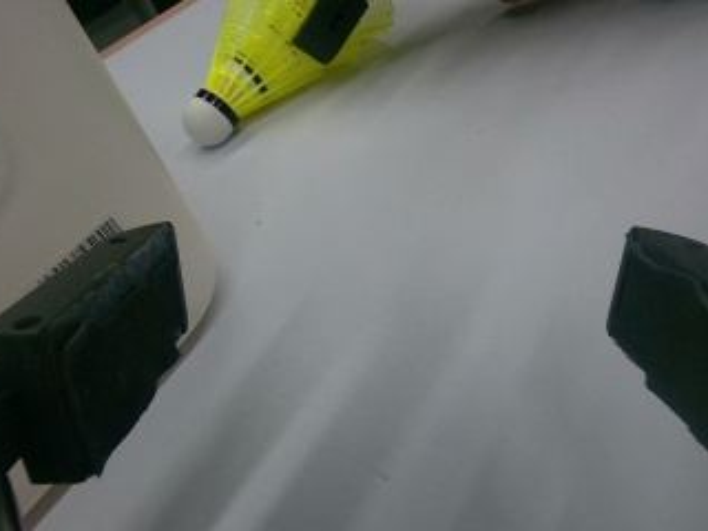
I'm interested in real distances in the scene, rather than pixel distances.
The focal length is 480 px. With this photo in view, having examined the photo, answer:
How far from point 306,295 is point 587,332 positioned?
9.5 cm

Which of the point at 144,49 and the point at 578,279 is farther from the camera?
the point at 144,49

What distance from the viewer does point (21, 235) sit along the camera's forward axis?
0.112 meters

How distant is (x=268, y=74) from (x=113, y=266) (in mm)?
212

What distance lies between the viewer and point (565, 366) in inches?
5.32

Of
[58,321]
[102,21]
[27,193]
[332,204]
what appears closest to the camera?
[58,321]

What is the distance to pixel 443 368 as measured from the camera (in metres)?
0.145

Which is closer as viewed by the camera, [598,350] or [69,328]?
[69,328]

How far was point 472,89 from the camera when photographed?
0.243 metres

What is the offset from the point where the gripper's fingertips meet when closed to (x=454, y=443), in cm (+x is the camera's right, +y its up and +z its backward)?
(1.5, -4.6, -1.7)

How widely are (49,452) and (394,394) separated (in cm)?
9.3

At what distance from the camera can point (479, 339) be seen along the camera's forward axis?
5.83 inches

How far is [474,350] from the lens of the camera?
146mm

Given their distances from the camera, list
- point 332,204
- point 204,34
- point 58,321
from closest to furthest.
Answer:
point 58,321 < point 332,204 < point 204,34

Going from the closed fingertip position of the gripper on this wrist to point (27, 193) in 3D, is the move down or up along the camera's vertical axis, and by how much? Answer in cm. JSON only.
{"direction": "up", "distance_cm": 1.9}

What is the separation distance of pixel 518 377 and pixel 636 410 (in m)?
0.030

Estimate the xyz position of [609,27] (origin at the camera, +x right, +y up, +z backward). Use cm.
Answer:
(13.6, 12.7, -25.1)

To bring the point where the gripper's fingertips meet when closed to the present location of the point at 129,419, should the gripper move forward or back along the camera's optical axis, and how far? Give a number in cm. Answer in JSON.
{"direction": "back", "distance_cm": 3.1}

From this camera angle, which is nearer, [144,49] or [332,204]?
[332,204]

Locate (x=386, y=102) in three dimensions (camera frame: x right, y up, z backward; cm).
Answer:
(1.7, 8.7, -25.5)

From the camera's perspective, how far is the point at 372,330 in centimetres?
16.0

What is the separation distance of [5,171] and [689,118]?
23.1 cm

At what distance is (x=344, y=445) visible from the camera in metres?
0.136

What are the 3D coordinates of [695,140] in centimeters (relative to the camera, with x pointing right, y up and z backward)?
(13.2, 4.8, -18.1)

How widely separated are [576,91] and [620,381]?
5.84 inches

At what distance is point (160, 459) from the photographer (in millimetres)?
148

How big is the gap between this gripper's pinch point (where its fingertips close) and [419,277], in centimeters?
6.0
